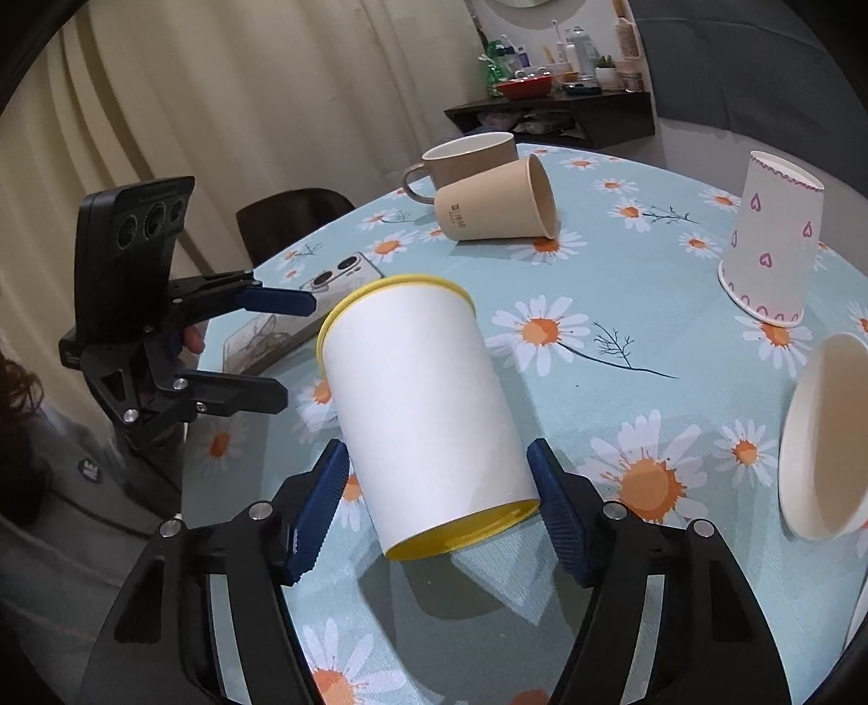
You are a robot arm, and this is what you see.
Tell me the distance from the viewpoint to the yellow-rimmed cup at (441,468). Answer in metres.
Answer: Close to 0.090 m.
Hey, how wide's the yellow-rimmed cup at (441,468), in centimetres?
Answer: That'd be about 5.7 cm.
